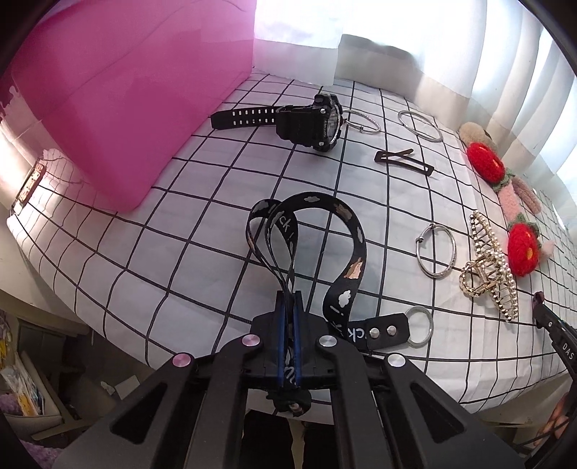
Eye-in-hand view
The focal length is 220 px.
Question: Which has more distance from the camera: the spot at (374, 115) or the black printed lanyard @ (359, 245)? (Use 'None' if it's out of view.)
Answer: the spot at (374, 115)

Question: Looking at this photo, what's the depth of the spot at (430, 119) in cm?
Answer: 25.7 cm

Question: in the picture how much farther away the spot at (285, 194) is than the spot at (409, 311)
(Unit: cm)
Answer: 3.9 cm

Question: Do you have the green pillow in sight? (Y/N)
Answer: N

Question: What depth would a depth sensor at the camera report for the checked cloth @ (202, 223) in cm? (Use 'None' if it's out of view.)
Answer: 15.7 cm

